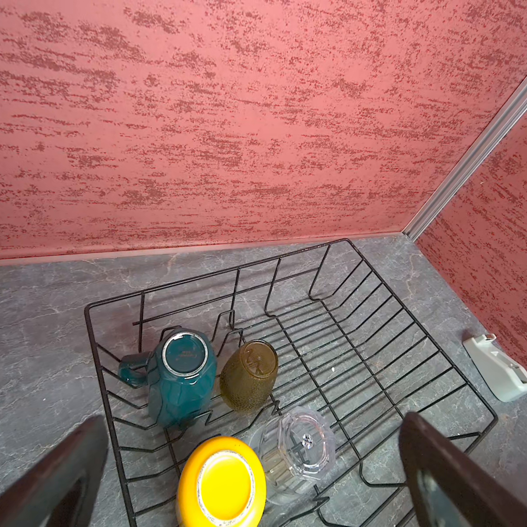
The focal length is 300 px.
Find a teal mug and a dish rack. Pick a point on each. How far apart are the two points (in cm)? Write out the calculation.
Teal mug: pixel (181, 365), depth ≈ 30.3 cm
Dish rack: pixel (365, 366), depth ≈ 53.7 cm
Difference in the image plane ≈ 28.9 cm
Depth difference = 53.7 − 30.3 = 23.4 cm
Distance = √(difference in the image plane² + depth difference²) = √(28.9² + 23.4²) = 37.2 cm
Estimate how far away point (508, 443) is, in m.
0.519
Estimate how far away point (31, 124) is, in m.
0.367
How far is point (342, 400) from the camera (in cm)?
48.4
